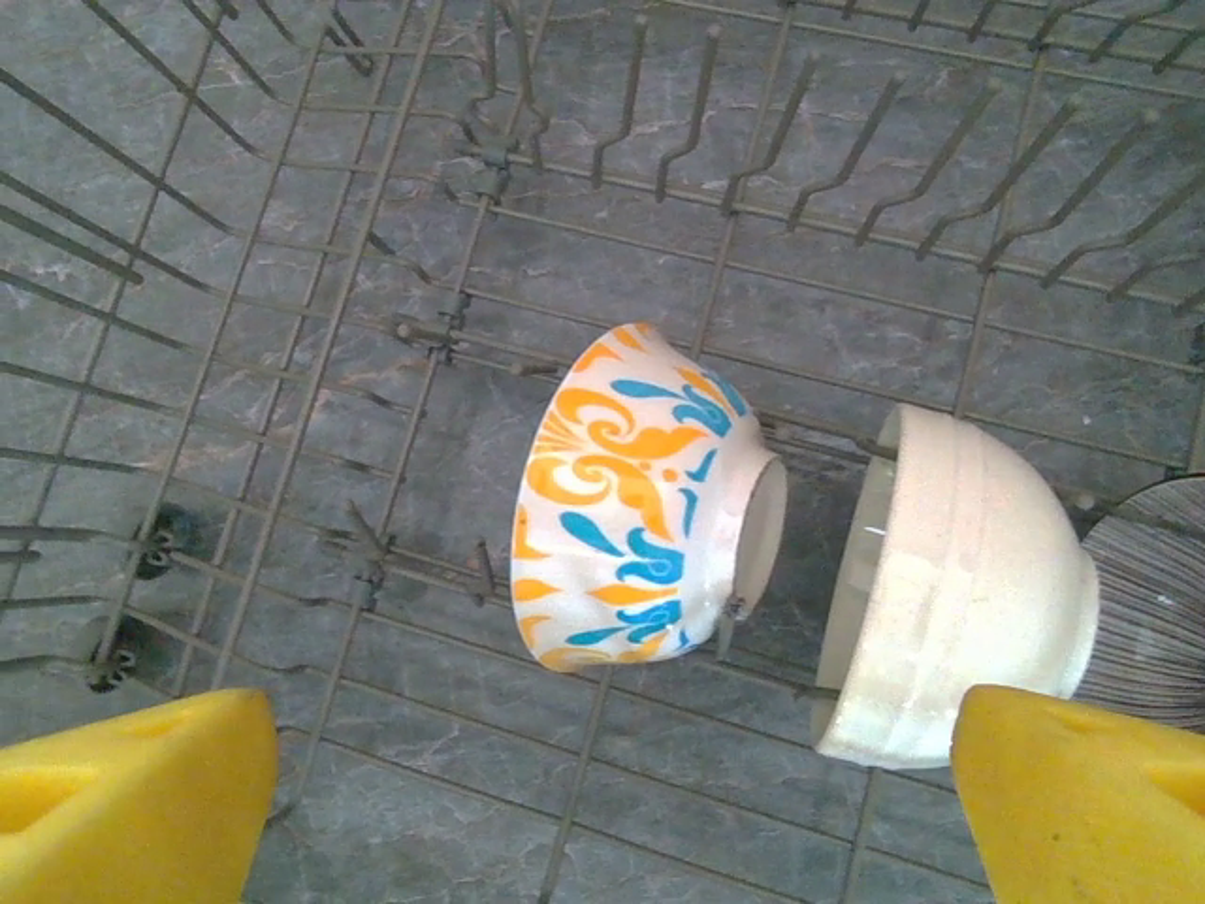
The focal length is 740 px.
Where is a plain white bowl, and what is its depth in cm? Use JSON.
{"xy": [961, 594], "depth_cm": 18.4}
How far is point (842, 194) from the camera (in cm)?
35.1
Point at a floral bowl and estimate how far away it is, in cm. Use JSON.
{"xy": [631, 500], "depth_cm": 20.4}
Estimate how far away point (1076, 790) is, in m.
0.071
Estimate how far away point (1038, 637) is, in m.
0.187
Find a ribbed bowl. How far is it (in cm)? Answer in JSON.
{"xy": [1153, 603], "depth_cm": 26.2}
